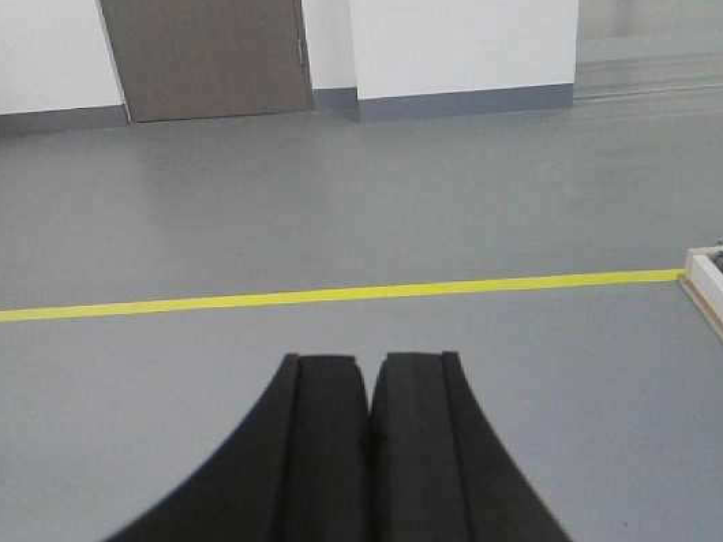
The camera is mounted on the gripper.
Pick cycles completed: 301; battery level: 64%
In terms of depth, which comes first from the camera: the white wall near (461, 7) or the surface at (142, 123)?

the white wall near (461, 7)

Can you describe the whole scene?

The view looks across a mostly empty indoor floor with a line running across it, towards pale walls with dark skirting and a door. Two dark gripper fingers reach in from the bottom, and part of a pale-edged object shows at the right edge.

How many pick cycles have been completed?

301 pick cycles

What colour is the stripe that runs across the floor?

The stripe on the floor is yellow.

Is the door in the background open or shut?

The door in the background is shut.

Please give distance of the surface at (501, 108) from the white wall near (461, 7). (Unit: m) No need to be exact.

0.5 m

From this vantage point, how far off is the surface at (501, 108) in m? No need to be exact.

2.9 m

